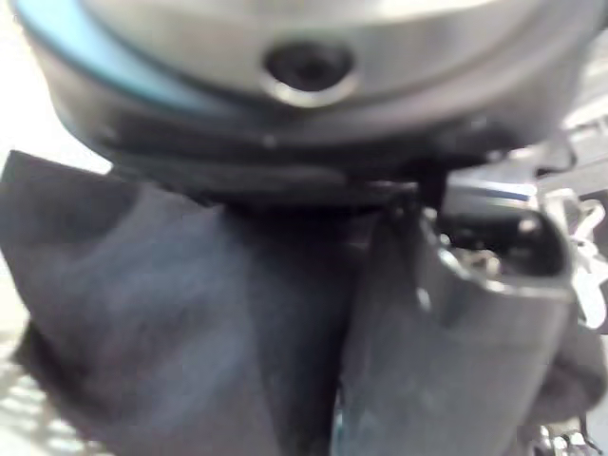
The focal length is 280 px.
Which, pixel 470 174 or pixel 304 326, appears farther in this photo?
pixel 304 326

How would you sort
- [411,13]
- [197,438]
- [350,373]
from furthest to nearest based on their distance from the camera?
1. [197,438]
2. [350,373]
3. [411,13]

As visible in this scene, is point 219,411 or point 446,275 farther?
point 219,411

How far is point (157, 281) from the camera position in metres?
0.110

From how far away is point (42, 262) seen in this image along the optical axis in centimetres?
11.0

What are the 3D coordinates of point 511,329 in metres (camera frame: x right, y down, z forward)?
(0.027, 0.012, 0.039)

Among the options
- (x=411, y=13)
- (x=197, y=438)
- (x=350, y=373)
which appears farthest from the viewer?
(x=197, y=438)

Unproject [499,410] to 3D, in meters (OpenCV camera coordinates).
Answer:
(0.029, 0.028, 0.045)

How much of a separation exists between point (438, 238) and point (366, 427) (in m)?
0.051

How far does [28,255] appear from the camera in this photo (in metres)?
0.109

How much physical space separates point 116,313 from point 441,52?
0.128m

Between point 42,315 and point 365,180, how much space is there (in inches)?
4.82

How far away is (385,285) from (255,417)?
2.85 inches

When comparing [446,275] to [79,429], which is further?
[79,429]

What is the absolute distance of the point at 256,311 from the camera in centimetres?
10.3

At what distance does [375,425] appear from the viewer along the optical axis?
0.209 ft

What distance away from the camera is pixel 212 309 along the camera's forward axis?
0.105 metres

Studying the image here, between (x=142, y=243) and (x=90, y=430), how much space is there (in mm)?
67

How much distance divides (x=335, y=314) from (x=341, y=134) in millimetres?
69

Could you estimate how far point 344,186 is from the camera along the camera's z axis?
0.239 ft

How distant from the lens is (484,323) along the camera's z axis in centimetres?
4.0

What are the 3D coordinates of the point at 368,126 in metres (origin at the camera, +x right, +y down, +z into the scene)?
(0.008, -0.019, 0.046)

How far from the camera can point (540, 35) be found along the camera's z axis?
35 mm
